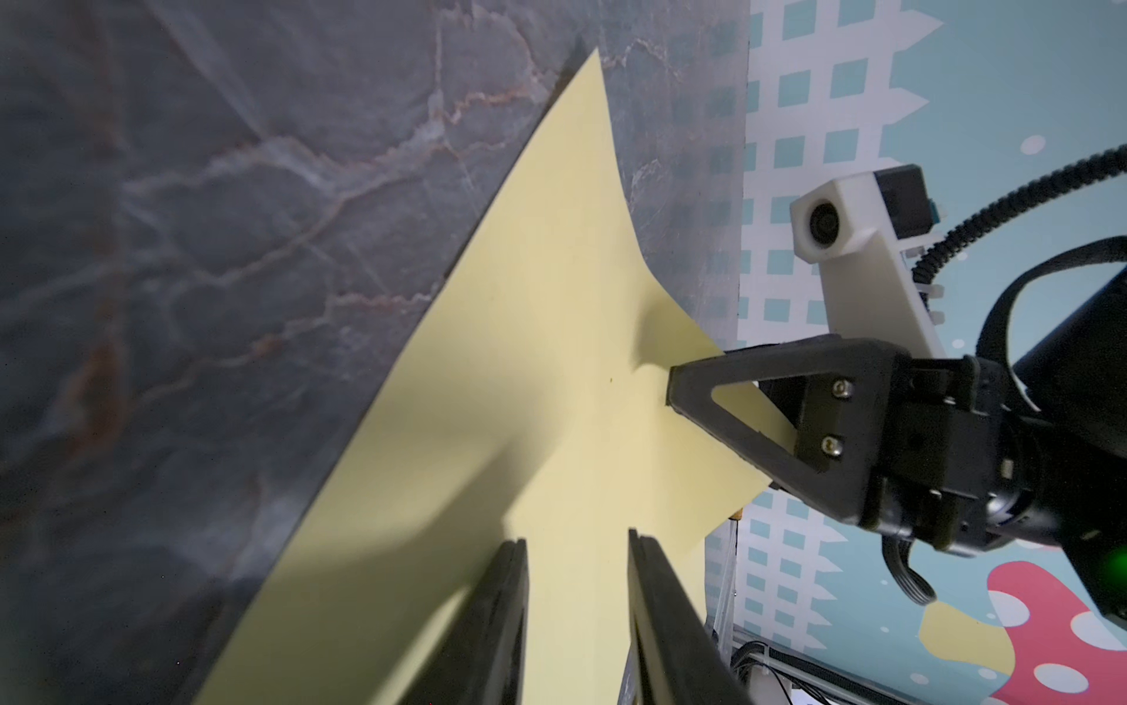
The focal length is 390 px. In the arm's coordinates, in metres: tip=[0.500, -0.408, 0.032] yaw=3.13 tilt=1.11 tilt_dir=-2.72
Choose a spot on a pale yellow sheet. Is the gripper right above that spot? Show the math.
Pale yellow sheet: at (522, 434)
Spot straight below the gripper: (522, 548)
Error right in the picture ≈ -0.001 m
Error up in the picture ≈ 0.029 m
Picture right, in the arm's axes = (cos(yaw), sin(yaw)) = (cos(3.13), sin(3.13)) = (-1.000, 0.012)
Picture up, in the arm's axes = (-sin(yaw), cos(yaw)) = (-0.012, -1.000)
Move = error right × picture right + error up × picture up = -0.001 × (-1.000, 0.012) + 0.029 × (-0.012, -1.000) = (0.001, -0.029) m
Goal = tip + move = (0.500, -0.408) + (0.001, -0.029) = (0.501, -0.437) m
Length of the move = √(0.001² + (-0.029)²) = 0.029 m
Lined up (within 0.02 m)? 0.029 ≥ 0.02, so no
